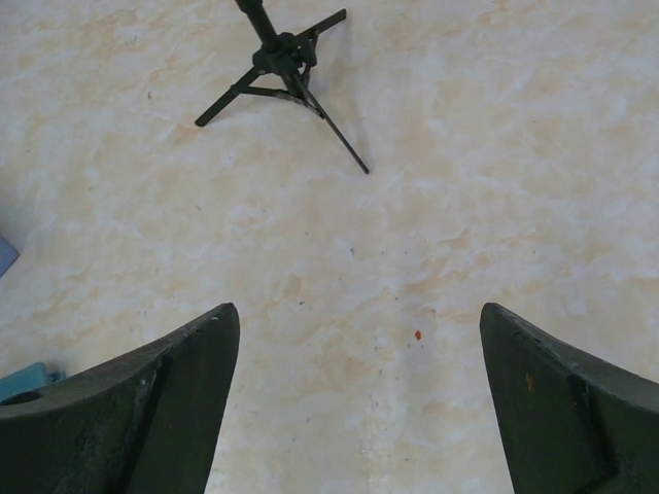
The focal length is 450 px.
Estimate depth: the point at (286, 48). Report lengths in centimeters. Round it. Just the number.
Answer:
36
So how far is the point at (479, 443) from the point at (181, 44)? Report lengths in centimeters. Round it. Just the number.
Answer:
49
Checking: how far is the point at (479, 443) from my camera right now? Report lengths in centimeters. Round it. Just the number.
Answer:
30
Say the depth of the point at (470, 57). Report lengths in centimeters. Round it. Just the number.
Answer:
40
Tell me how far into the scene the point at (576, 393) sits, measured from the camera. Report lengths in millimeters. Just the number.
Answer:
78
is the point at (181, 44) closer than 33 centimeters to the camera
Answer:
nope
